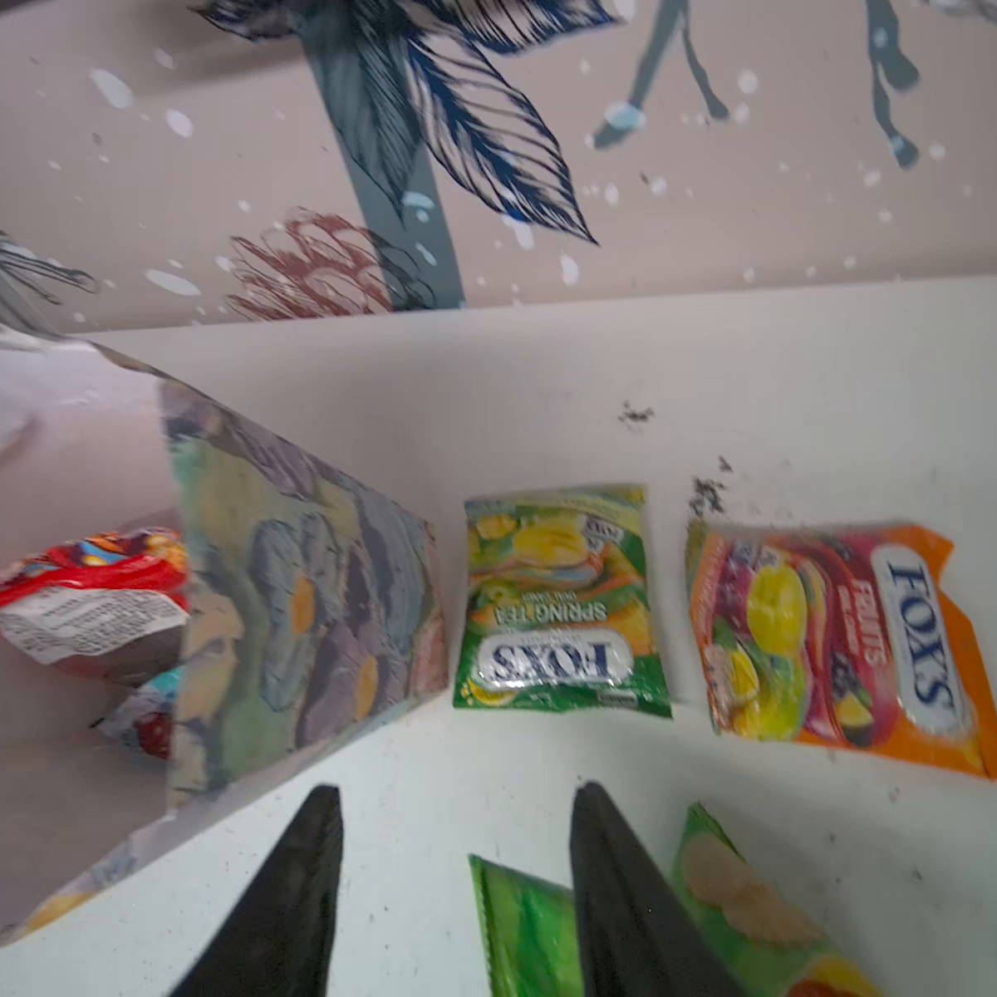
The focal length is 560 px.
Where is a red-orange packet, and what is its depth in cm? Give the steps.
Location: (842, 659)
Edges: (700, 648), (980, 653)
Size in the image = sqrt((980 - 700)^2 + (653 - 648)^2) = 280 px
Actual size: about 15.2 cm
Depth = focal length * actual size / size in the image = 560 * 15.2 / 280 = 30.4 cm
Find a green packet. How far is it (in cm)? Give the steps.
Location: (560, 649)
Edges: (562, 711), (572, 488)
Size in the image = sqrt((572 - 562)^2 + (711 - 488)^2) = 223 px
Actual size: about 14.7 cm
Depth = focal length * actual size / size in the image = 560 * 14.7 / 223 = 36.9 cm
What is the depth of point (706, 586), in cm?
34.7
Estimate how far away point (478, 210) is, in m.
0.534
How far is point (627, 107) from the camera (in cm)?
44.3
